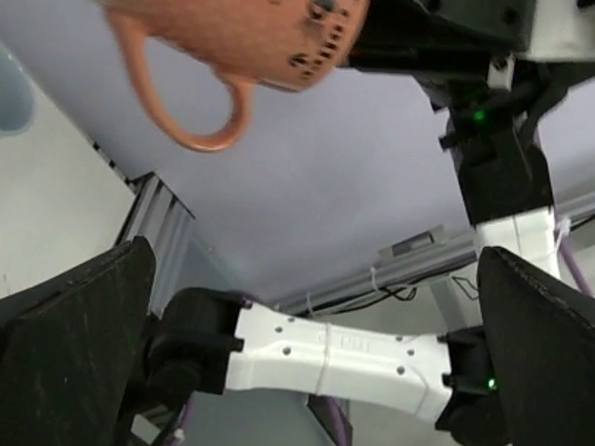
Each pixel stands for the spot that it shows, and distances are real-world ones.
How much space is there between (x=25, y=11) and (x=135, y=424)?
1.462 ft

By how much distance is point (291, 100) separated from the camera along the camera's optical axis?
0.687 meters

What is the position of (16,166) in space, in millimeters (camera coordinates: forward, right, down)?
(566, -269, -55)

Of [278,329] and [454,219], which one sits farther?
[454,219]

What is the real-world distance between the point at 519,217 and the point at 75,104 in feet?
1.777

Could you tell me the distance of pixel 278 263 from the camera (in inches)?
34.24

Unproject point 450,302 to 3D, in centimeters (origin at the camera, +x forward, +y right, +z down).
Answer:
(83.0, 22.2, 11.6)

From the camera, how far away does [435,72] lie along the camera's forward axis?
0.874 ft

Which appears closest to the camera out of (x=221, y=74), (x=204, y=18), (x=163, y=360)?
(x=204, y=18)

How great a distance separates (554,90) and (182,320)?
34.6cm

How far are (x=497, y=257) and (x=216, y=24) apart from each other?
0.376 feet

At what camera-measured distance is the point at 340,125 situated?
2.323ft

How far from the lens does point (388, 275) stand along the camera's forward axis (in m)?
0.819

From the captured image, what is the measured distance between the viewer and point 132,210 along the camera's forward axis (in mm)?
715

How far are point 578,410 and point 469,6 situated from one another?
187 millimetres

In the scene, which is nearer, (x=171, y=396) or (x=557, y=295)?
(x=557, y=295)

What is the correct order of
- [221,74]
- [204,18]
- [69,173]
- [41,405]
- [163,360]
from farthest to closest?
1. [69,173]
2. [163,360]
3. [221,74]
4. [204,18]
5. [41,405]

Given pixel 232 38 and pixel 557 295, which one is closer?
pixel 557 295

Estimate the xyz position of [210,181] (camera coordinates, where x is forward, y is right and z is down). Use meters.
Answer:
(0.770, -0.114, -0.056)

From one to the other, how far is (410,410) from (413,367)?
0.136ft

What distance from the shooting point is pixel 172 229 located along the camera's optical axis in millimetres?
759

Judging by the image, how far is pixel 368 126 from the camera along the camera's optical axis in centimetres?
70.9

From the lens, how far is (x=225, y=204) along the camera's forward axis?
79.7 cm
